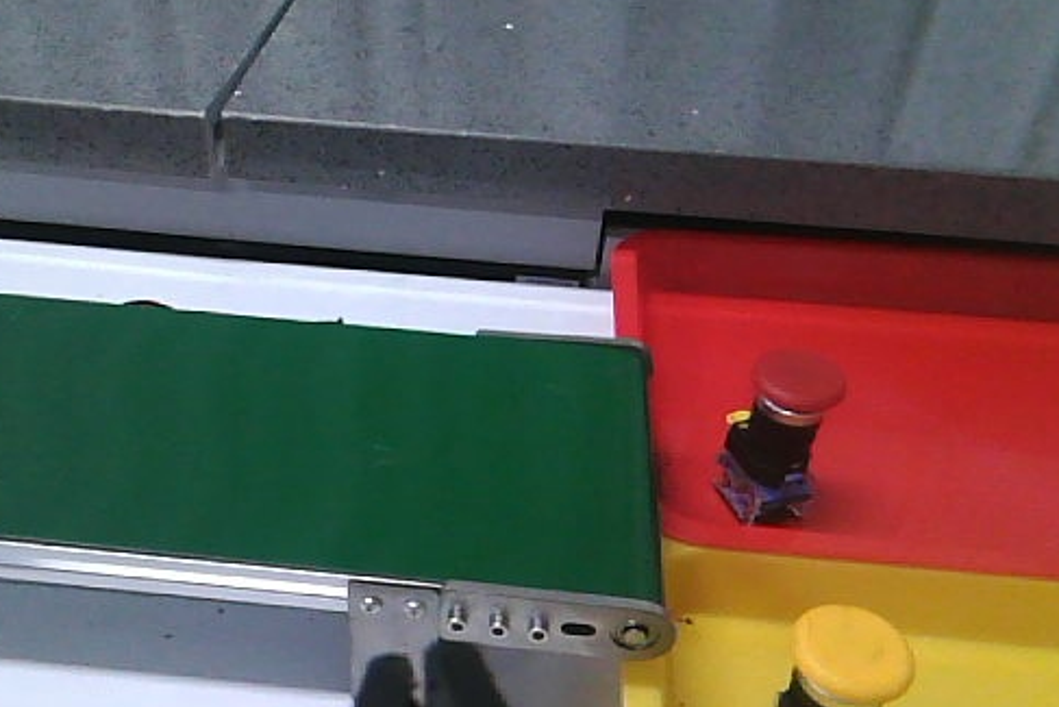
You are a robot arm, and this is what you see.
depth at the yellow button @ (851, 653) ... 34.3 centimetres.
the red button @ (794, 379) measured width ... 3.6 centimetres.
